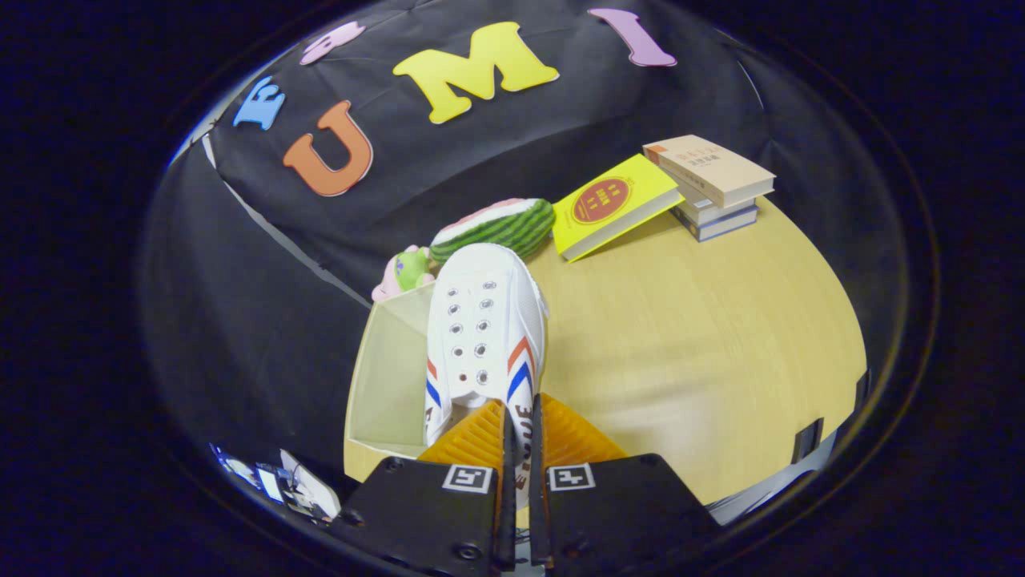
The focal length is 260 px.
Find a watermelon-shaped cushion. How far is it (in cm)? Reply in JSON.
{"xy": [514, 223], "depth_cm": 48.8}
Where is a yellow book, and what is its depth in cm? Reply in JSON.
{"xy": [631, 193], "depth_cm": 42.2}
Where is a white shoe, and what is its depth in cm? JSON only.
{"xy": [489, 309], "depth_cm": 15.8}
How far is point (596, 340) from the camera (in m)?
0.386
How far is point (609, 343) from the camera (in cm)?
37.2
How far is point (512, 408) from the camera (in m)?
0.125
